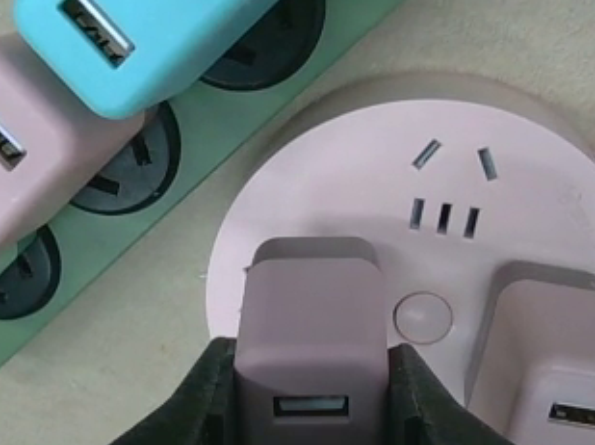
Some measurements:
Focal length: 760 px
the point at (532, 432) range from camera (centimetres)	14
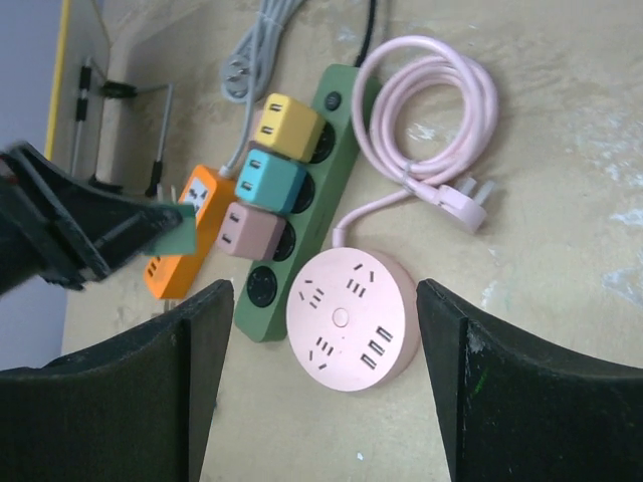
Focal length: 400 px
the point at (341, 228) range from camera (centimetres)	33
